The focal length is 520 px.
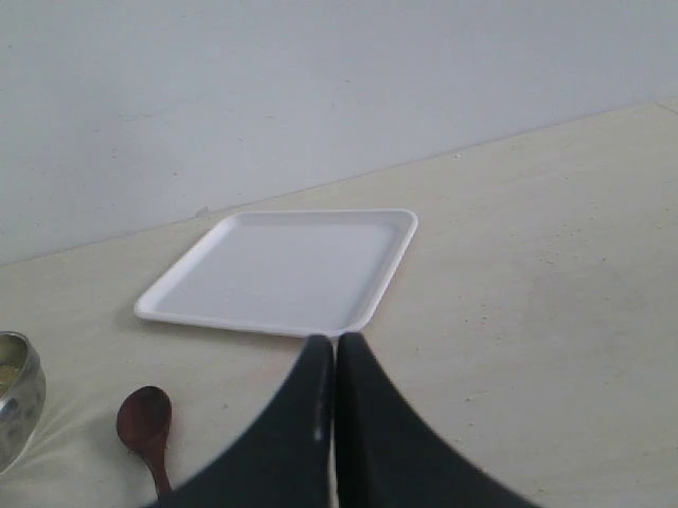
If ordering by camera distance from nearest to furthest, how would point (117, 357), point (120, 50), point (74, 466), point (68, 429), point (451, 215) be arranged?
1. point (74, 466)
2. point (68, 429)
3. point (117, 357)
4. point (451, 215)
5. point (120, 50)

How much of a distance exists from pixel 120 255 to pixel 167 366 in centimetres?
26.7

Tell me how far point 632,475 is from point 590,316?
0.12m

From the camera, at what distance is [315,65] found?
61.4 centimetres

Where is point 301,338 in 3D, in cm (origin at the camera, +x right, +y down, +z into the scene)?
(-3.0, 8.9, 44.0)

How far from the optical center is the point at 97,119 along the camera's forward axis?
64.3cm

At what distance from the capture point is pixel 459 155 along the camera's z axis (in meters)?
0.67

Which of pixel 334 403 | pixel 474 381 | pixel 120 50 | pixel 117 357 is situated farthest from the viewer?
pixel 120 50

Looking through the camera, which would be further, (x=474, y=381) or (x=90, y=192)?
(x=90, y=192)

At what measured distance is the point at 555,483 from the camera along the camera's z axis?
0.29m

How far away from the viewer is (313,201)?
26.01 inches

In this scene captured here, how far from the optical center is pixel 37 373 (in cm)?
41.9

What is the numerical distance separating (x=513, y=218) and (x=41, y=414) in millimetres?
453

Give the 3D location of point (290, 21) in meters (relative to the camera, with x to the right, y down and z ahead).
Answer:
(-0.052, -0.236, 0.588)

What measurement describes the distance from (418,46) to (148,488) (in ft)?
1.68

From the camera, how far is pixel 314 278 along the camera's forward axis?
1.671 ft

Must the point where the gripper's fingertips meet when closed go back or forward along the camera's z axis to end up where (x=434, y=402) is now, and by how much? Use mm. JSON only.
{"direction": "forward", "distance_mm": 230}

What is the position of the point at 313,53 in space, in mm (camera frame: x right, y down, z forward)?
(-28, -207, 607)

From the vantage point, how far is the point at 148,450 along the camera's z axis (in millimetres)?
368

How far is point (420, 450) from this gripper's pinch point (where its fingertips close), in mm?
49

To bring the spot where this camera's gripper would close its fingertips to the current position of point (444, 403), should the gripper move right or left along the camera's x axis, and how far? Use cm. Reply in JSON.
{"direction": "right", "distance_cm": 7.2}

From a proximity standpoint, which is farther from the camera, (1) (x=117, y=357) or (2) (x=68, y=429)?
(1) (x=117, y=357)

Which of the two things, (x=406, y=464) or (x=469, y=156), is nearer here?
(x=406, y=464)

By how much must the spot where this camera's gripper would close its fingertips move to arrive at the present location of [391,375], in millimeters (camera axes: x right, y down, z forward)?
(40, 72, 260)

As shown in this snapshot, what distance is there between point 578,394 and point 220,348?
283 millimetres

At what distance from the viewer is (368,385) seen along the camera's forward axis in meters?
0.09

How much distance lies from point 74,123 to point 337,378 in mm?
656
